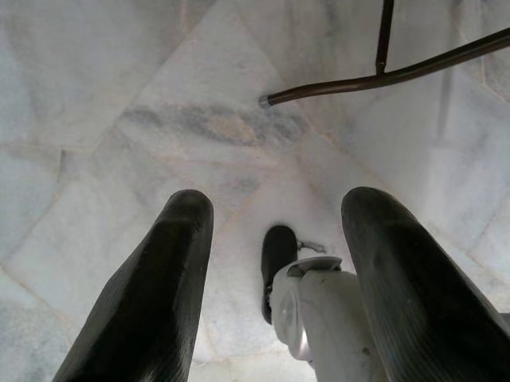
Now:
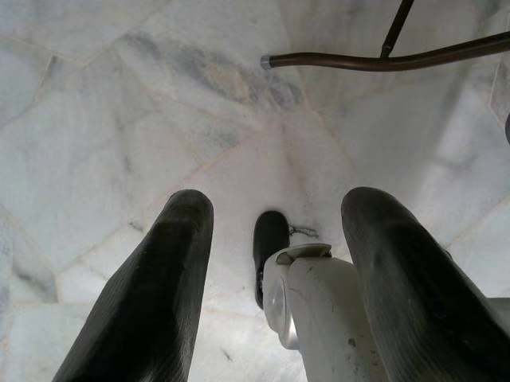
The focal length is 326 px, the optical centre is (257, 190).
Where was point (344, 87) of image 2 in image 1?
[344, 105]
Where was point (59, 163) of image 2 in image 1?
[93, 250]
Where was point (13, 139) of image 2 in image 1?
[43, 239]
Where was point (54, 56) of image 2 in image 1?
[63, 151]
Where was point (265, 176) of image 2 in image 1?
[293, 209]
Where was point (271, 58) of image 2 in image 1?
[269, 97]
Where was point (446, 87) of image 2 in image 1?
[439, 78]
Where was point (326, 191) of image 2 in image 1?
hidden
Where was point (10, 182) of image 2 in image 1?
[51, 281]
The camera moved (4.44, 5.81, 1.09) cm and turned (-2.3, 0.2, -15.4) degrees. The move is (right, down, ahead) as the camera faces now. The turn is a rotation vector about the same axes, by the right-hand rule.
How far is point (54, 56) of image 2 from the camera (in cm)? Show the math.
In image 1: (63, 151)
Lens distortion: small
Corrected for the turn = (63, 151) rotated by (2.3, -0.2, 15.4) degrees = (79, 87)
Shift in y = 87 - 56 = 31 px
Pixels from centre = 87 - 190 = -103 px
Depth = (focal length * move down - pixels from centre * move ahead) / shift = (326 * 5.81 - (-103) * 1.09) / 31 = (1894.06 - (-112.27)) / 31 = 2006.33 / 31 = 64.7 cm
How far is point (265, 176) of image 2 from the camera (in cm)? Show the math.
In image 1: (293, 209)
Lens distortion: small
Corrected for the turn = (293, 209) rotated by (2.3, -0.2, 15.4) degrees = (287, 205)
Shift in y = 205 - 176 = 29 px
Pixels from centre = 205 - 190 = 15 px
Depth = (focal length * move down - pixels from centre * move ahead) / shift = (326 * 5.81 - 15 * 1.09) / 29 = (1894.06 - 16.35) / 29 = 1877.71 / 29 = 64.7 cm
